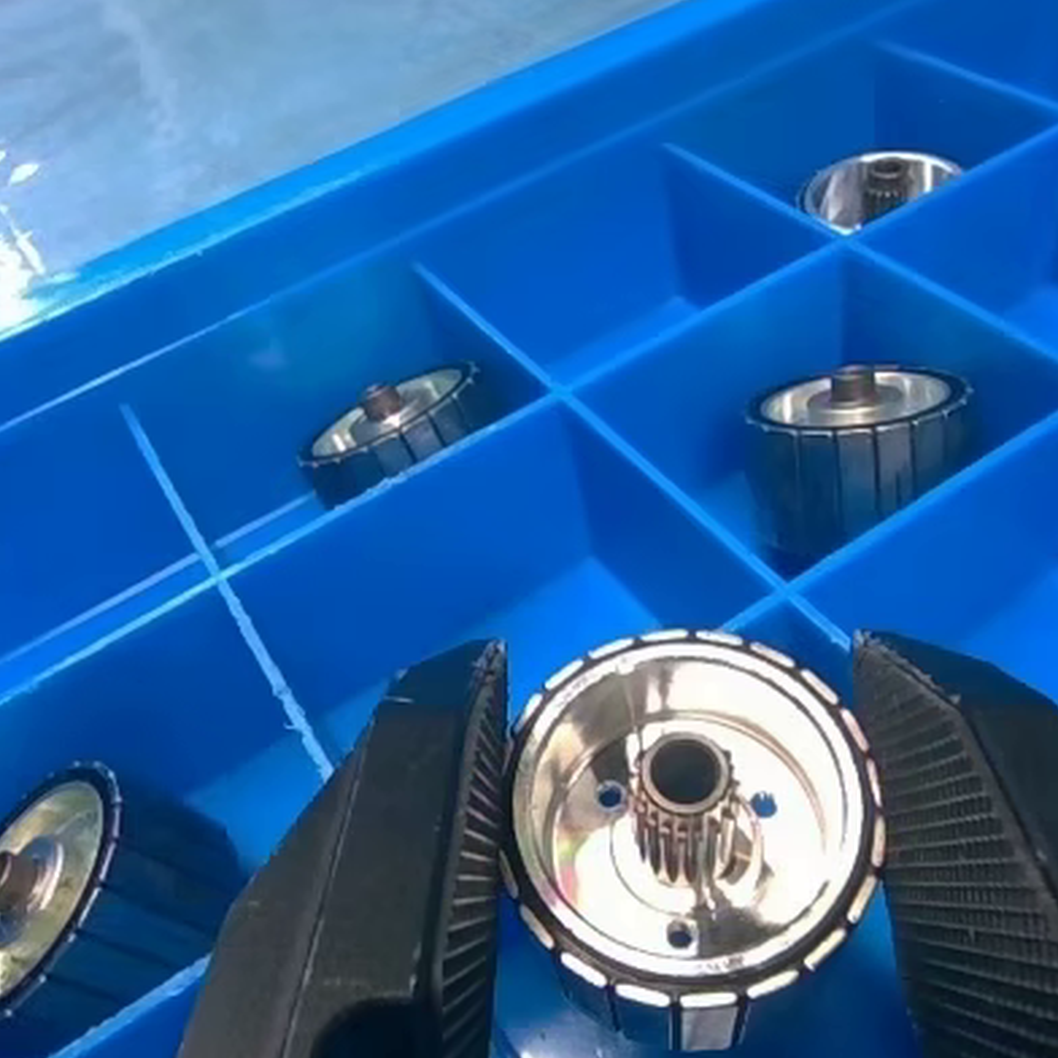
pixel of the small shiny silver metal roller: (x=692, y=832)
